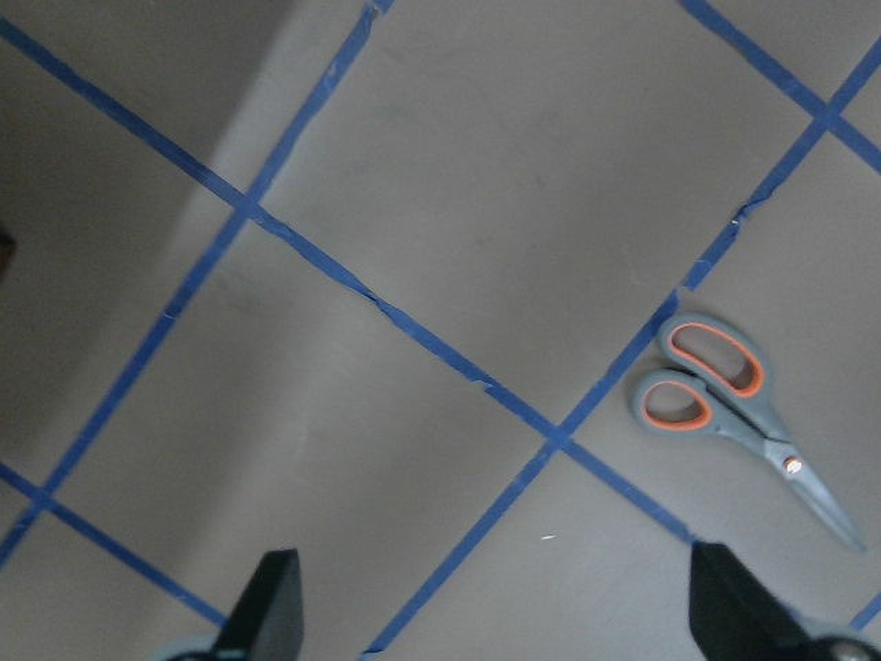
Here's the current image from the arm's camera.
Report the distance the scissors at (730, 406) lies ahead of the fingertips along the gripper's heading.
Around 23 cm
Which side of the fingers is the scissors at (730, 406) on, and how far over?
Right 16 cm
